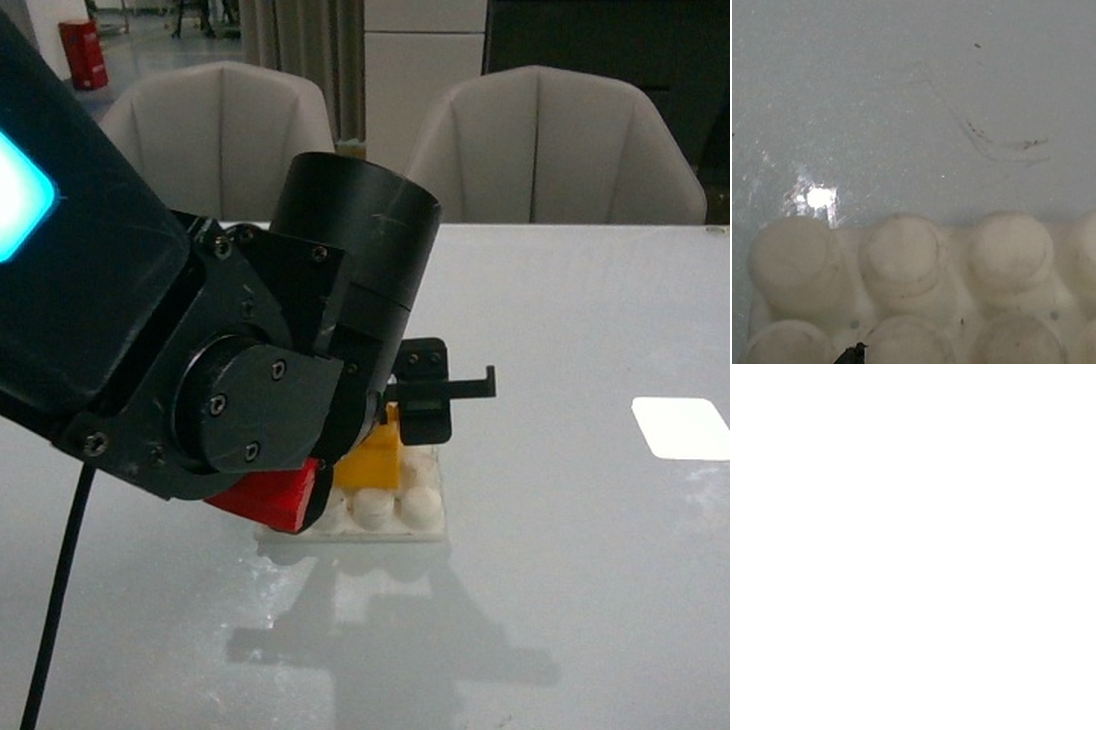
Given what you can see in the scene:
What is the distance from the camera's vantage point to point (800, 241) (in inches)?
6.11

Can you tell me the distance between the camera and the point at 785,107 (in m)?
0.215

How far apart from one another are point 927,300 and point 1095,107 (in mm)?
115

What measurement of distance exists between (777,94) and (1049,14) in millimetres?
122

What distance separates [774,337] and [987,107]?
121mm

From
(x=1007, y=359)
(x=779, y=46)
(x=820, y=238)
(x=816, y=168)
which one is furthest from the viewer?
(x=779, y=46)

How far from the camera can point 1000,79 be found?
0.223 metres

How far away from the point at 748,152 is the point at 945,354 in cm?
11.1

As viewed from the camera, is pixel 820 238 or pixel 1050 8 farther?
pixel 1050 8

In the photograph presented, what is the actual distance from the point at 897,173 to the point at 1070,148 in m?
0.067

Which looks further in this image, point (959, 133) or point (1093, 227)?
point (959, 133)

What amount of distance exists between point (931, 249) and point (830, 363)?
41 millimetres

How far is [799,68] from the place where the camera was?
8.87 inches

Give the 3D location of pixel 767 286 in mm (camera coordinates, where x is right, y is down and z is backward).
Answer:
(-40, 29, -150)

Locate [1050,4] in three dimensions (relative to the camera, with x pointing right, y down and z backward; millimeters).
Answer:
(61, -79, -245)

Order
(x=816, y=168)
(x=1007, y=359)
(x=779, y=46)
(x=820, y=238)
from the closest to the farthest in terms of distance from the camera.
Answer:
(x=1007, y=359) < (x=820, y=238) < (x=816, y=168) < (x=779, y=46)

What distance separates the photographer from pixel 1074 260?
150mm

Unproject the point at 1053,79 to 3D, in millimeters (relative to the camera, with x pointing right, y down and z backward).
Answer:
(57, -42, -223)

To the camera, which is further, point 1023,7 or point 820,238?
point 1023,7

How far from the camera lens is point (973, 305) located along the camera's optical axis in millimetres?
151

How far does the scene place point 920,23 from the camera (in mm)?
239

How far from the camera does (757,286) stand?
0.152 metres

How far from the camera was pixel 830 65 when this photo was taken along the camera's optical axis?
0.742 ft
